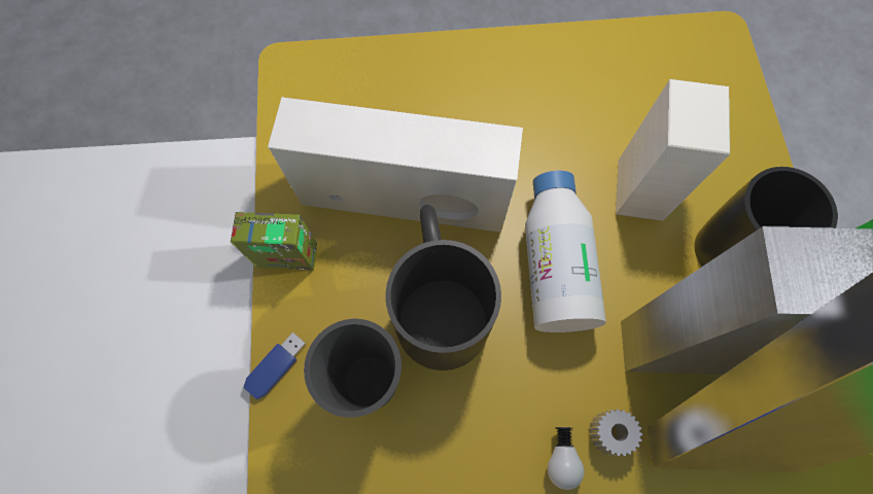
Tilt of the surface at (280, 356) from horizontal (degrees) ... 1
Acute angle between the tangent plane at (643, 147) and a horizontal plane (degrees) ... 90
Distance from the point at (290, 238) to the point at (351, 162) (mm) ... 64
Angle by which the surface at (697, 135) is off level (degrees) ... 0
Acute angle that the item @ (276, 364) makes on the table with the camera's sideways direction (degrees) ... 51
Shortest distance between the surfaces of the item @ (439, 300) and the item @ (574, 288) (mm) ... 28
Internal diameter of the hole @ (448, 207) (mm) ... 42
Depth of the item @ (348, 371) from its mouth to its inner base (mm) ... 76
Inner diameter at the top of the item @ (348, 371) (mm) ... 47
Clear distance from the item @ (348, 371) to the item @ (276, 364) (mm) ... 32
